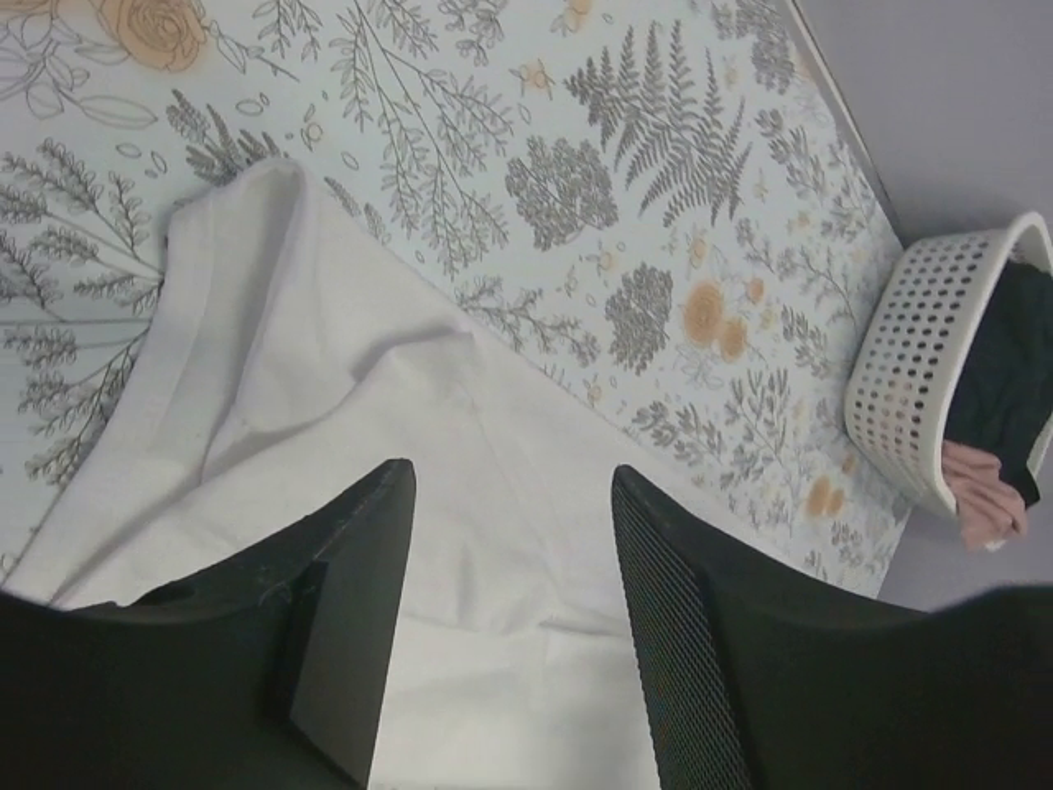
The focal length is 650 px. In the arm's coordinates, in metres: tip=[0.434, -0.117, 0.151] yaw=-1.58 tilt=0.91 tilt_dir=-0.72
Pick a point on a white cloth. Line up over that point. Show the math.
White cloth: pixel (301, 362)
Spot straight below the gripper: (287, 383)
Offset right in the image ≈ 0.006 m
Offset up in the image ≈ 0.008 m
Image right, in the arm's axes = (cos(yaw), sin(yaw)) = (cos(-1.58), sin(-1.58)) = (-0.009, -1.000)
Image up, in the arm's axes = (-sin(yaw), cos(yaw)) = (1.000, -0.009)
Move = offset right × image right + offset up × image up = 0.006 × (-0.009, -1.000) + 0.008 × (1.000, -0.009) = (0.008, -0.006) m
Goal = tip + move = (0.434, -0.117) + (0.008, -0.006) = (0.442, -0.123) m
Length of the move = √(0.008² + (-0.006)²) = 0.010 m
Already lined up (within 0.02 m)? 0.010 < 0.02, so yes
